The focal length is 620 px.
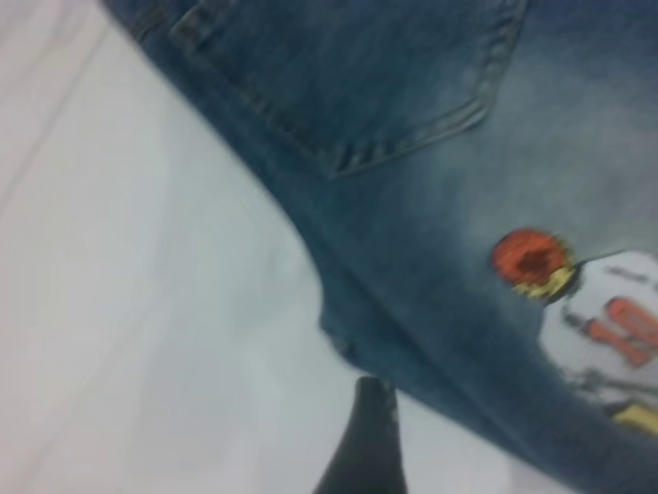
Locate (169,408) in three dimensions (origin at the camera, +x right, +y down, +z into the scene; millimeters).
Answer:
(-73, 74, 298)

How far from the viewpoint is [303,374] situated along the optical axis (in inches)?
10.57

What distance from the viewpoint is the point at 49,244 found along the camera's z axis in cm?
35.6

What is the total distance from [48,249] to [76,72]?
0.358 ft

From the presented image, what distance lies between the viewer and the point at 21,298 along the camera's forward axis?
0.354 m

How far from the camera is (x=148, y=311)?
0.319 metres

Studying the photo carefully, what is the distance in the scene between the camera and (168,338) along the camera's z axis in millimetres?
309

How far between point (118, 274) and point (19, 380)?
8.0 cm

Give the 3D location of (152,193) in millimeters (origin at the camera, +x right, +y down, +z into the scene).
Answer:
(-91, -31, 336)

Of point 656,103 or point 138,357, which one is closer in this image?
point 656,103

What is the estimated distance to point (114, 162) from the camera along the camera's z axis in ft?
1.157

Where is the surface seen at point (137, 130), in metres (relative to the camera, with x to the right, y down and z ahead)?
(-0.103, -0.068, 0.348)

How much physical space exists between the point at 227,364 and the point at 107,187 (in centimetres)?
13.2

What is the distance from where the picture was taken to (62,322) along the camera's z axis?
0.339 meters

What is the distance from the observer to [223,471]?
11.03 inches

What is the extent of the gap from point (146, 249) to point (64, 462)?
0.374ft

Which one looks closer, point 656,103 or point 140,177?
point 656,103

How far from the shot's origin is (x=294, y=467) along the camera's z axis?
0.267 m

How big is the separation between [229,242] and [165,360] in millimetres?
66

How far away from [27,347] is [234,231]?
13.9 cm
